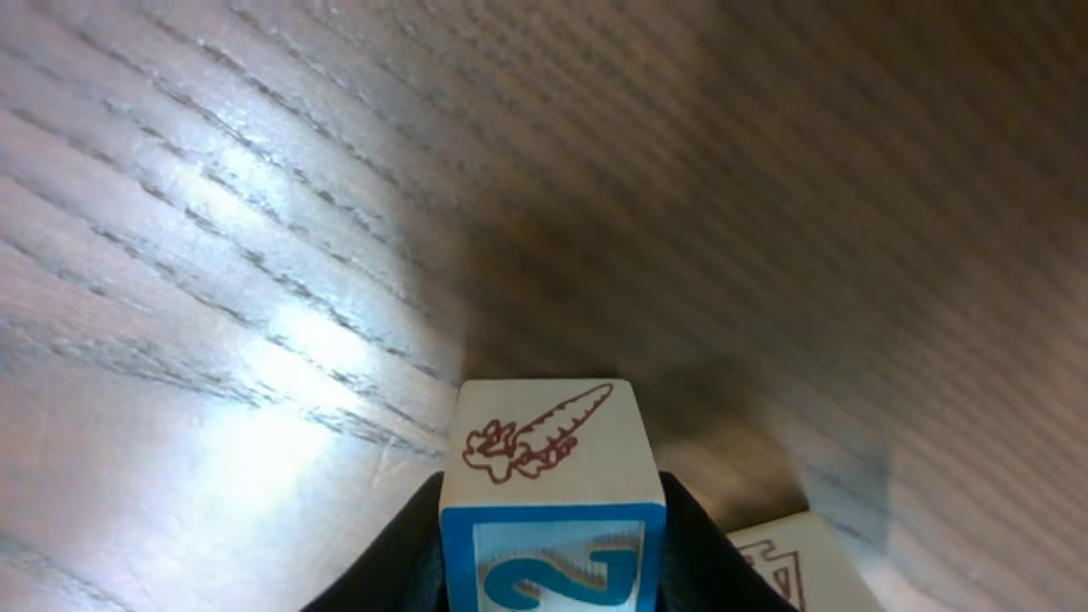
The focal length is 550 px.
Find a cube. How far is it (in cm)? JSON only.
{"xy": [553, 495], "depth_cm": 7.2}
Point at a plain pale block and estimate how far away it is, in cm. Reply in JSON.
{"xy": [791, 549], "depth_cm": 10.8}
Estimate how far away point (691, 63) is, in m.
0.077
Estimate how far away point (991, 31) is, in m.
0.078
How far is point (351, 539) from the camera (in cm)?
10.9
